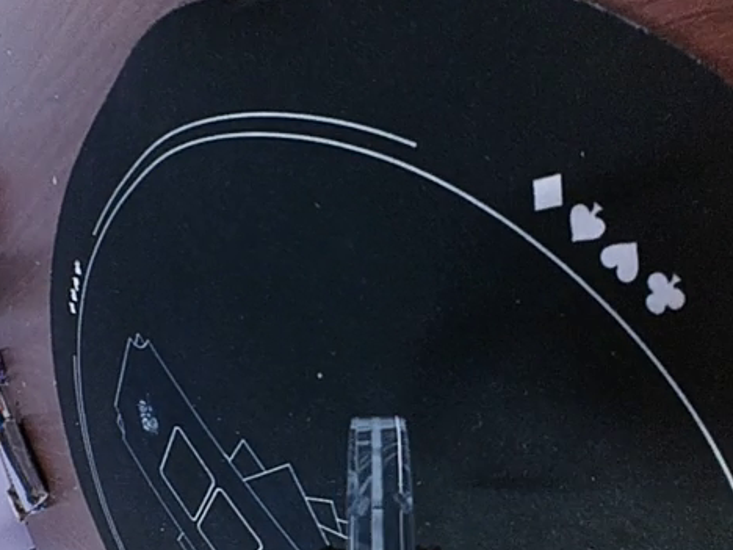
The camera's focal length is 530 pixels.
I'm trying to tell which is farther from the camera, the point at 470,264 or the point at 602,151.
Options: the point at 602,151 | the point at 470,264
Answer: the point at 470,264
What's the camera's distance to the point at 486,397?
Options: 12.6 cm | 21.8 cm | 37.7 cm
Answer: 12.6 cm
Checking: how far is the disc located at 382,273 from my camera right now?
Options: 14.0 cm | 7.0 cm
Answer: 14.0 cm
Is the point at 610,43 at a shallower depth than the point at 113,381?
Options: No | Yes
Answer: Yes
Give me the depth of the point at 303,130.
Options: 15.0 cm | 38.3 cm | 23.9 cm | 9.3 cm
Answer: 15.0 cm
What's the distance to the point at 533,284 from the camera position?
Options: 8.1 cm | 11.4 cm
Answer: 11.4 cm
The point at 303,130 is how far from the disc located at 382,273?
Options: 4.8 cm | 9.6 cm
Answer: 4.8 cm
